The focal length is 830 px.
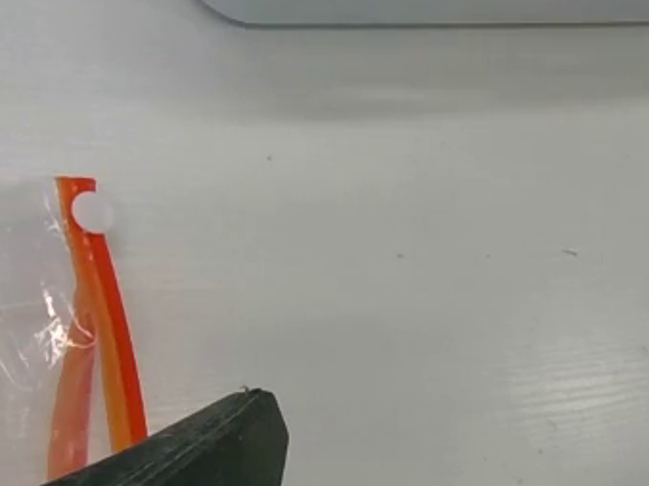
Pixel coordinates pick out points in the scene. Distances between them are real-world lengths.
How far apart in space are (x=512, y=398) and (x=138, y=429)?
157mm

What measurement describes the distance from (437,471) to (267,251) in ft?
0.382

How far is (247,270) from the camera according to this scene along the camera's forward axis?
1.162 ft

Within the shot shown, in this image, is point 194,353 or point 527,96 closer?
point 194,353

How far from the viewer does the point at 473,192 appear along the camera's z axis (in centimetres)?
39.7

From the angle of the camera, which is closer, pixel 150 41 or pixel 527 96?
pixel 150 41

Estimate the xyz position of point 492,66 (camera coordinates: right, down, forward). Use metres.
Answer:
(0.087, -0.091, 0.427)

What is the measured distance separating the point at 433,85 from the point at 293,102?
72mm

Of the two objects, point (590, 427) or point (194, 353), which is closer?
point (194, 353)

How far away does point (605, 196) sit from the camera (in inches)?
16.53

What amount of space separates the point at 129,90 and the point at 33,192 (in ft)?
0.190

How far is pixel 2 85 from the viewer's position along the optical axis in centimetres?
35.6

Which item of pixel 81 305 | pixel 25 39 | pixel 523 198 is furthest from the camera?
pixel 523 198

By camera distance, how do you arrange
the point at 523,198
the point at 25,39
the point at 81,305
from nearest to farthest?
the point at 81,305, the point at 25,39, the point at 523,198

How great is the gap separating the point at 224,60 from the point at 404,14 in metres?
0.085

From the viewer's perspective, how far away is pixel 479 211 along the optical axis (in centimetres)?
39.4

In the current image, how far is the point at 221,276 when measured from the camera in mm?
350

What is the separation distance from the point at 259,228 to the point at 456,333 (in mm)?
96

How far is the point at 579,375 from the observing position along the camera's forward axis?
377 mm

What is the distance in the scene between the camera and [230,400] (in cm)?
14.2

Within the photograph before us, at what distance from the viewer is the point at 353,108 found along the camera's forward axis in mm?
395

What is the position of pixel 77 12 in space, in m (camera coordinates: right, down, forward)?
(-0.095, -0.092, 0.374)

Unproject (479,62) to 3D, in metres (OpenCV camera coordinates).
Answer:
(0.080, -0.092, 0.426)
